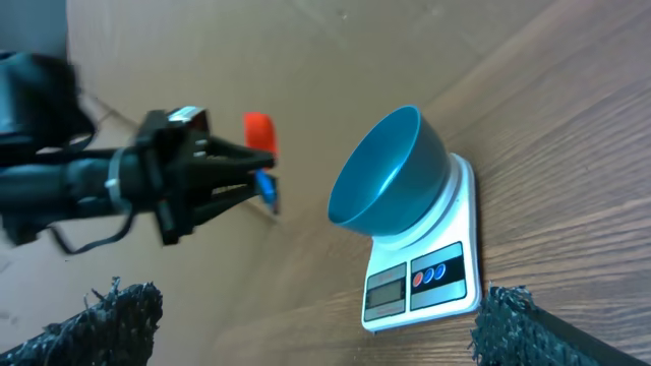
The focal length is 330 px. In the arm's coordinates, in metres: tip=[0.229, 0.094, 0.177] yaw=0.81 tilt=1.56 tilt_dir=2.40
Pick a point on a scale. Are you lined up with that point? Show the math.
Scale: at (423, 284)
Where the gripper would land if lowered straight down: below the image
Gap right in the image ≈ -0.064 m
Gap up in the image ≈ 0.179 m
Image right, in the arm's axes = (cos(yaw), sin(yaw)) = (cos(0.81), sin(0.81)) = (0.689, 0.724)
Image up, in the arm's axes = (-sin(yaw), cos(yaw)) = (-0.724, 0.689)
Move = gap right · image right + gap up · image up = -0.064 · (0.689, 0.724) + 0.179 · (-0.724, 0.689) = (-0.174, 0.077) m
New position = tip + move = (0.229, 0.094) + (-0.174, 0.077) = (0.055, 0.171) m
Length of the move = √((-0.174)² + 0.077²) = 0.190 m
Lined up (within 0.02 m)? 0.190 ≥ 0.02, so no
